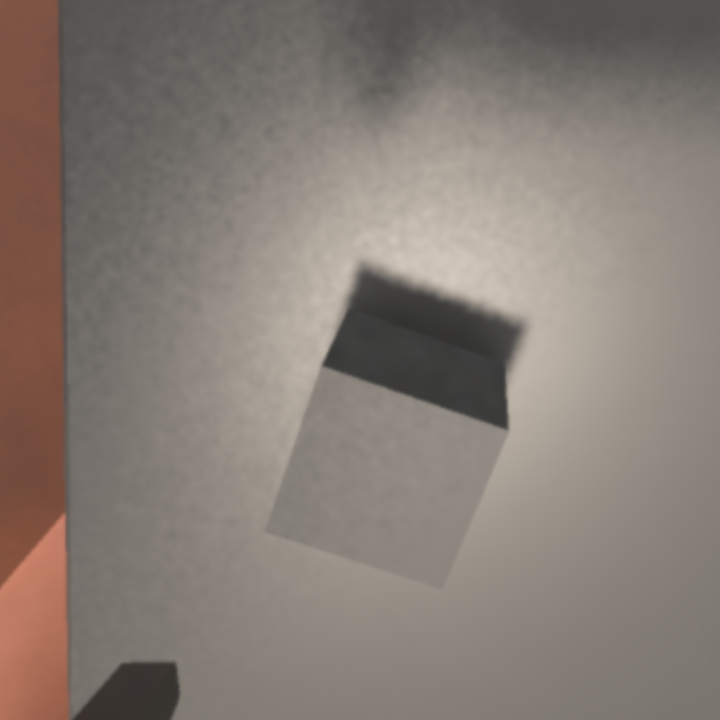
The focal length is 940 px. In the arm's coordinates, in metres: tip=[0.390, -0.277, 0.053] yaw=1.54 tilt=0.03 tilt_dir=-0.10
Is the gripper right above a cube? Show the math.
Cube: pixel (392, 449)
Going straight down, the gripper lands at: (484, 304)
Offset right in the image ≈ -0.020 m
Offset up in the image ≈ -0.020 m
Image right, in the arm's axes = (cos(yaw), sin(yaw)) = (cos(1.54), sin(1.54)) = (0.031, 1.000)
Image up, in the arm's axes = (-sin(yaw), cos(yaw)) = (-1.000, 0.031)
Move = offset right * image right + offset up * image up = -0.020 * (0.031, 1.000) + (-0.020) * (-1.000, 0.031) = (0.019, -0.021) m
Target = tip + move = (0.390, -0.277) + (0.019, -0.021) = (0.409, -0.298) m
Distance to move = sqrt(0.019^2 + (-0.021)^2) = 0.028 m
Lined up (within 0.02 m)? 0.028 >= 0.02, so no
